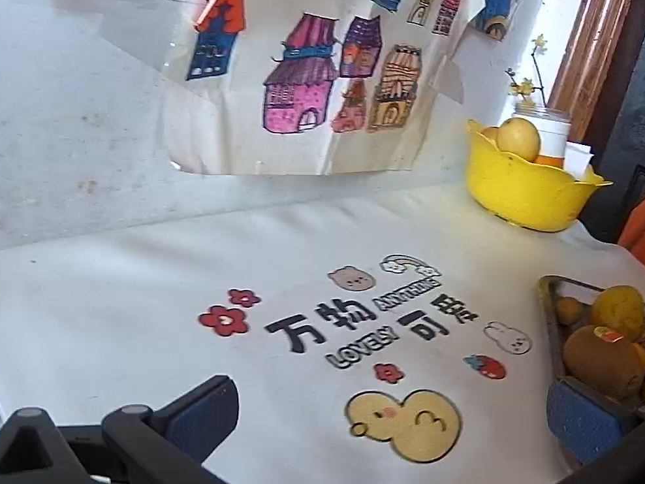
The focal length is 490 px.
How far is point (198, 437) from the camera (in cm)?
10.3
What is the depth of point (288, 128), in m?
0.422
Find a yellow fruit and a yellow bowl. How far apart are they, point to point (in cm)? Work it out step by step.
Yellow fruit: at (519, 138), depth: about 55.9 cm
Yellow bowl: at (538, 197), depth: about 59.4 cm
Gap across the image: about 7.4 cm
Depth gap = 59.4 - 55.9 = 3.5 cm
Total distance = sqrt(gap across the image^2 + depth gap^2) = sqrt(7.4^2 + 3.5^2) = 8.2 cm
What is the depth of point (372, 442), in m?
0.237
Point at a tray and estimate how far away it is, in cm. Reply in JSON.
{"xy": [552, 285], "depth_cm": 47.5}
